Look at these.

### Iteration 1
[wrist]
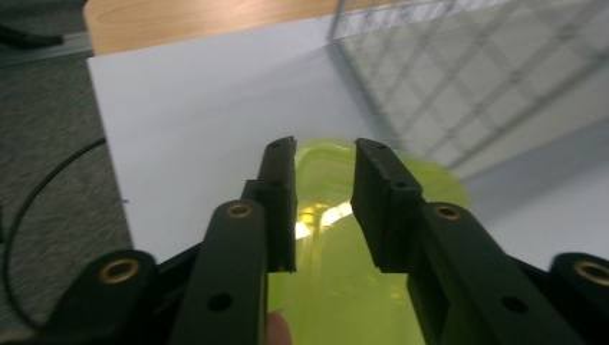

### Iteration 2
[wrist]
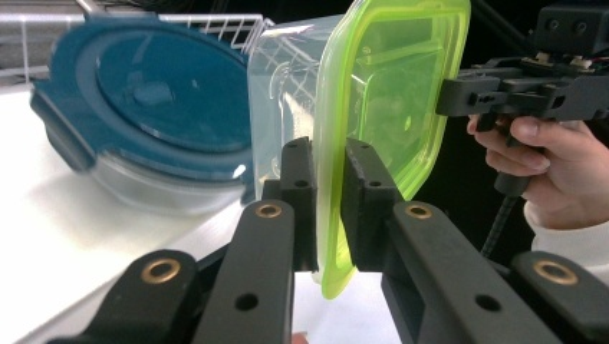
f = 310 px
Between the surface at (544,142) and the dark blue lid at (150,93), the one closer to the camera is the dark blue lid at (150,93).
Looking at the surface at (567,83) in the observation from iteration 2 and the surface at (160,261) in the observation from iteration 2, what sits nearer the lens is the surface at (160,261) in the observation from iteration 2.
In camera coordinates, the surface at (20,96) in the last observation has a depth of 214 mm.
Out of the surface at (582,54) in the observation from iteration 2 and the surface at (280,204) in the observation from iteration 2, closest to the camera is the surface at (280,204) in the observation from iteration 2.
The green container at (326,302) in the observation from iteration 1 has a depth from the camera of 195 mm.
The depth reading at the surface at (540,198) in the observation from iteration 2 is 279 mm.
